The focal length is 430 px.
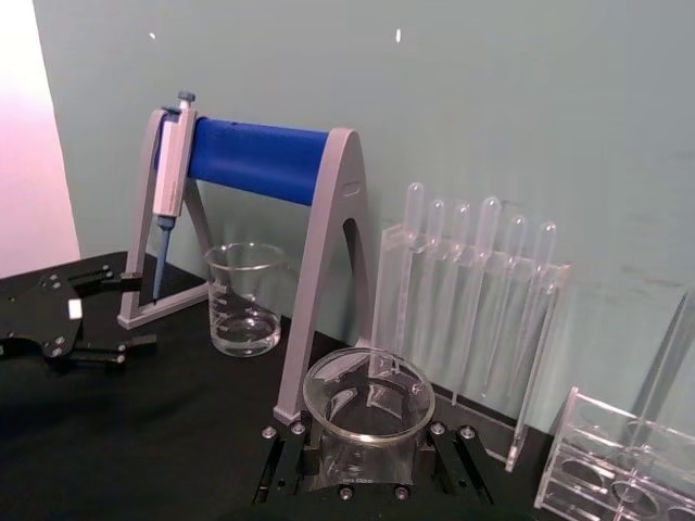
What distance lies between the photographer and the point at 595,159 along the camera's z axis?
33.7 centimetres

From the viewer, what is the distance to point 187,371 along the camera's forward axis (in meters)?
0.476

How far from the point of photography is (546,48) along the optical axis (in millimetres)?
337

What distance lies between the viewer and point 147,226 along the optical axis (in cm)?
51.9

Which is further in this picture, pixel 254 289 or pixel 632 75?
pixel 254 289

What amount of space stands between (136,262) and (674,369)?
0.564 meters

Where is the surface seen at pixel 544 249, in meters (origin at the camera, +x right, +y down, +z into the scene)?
(0.155, -0.009, 0.330)

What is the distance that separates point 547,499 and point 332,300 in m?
0.310

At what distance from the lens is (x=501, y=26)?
352 millimetres

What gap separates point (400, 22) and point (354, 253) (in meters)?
0.227

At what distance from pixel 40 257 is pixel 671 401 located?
44.42 inches

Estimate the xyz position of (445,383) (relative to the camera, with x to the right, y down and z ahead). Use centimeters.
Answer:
(11.2, 13.7, 47.5)

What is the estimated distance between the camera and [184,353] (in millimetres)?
509

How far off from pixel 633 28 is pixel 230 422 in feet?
1.514

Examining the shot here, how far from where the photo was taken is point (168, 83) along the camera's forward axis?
2.079ft

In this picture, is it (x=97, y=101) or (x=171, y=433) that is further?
(x=97, y=101)

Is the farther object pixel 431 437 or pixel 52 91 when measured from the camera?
pixel 52 91

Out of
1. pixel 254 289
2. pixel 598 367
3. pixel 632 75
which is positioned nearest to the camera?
pixel 632 75

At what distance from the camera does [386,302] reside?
42.8 cm

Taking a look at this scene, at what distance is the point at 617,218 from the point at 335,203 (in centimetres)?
23.0

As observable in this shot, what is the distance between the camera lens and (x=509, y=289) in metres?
0.403

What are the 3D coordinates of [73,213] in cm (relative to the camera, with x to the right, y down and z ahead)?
(-62.2, -10.9, 97.2)

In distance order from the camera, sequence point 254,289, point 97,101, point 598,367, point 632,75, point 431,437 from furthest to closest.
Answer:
1. point 97,101
2. point 254,289
3. point 598,367
4. point 632,75
5. point 431,437
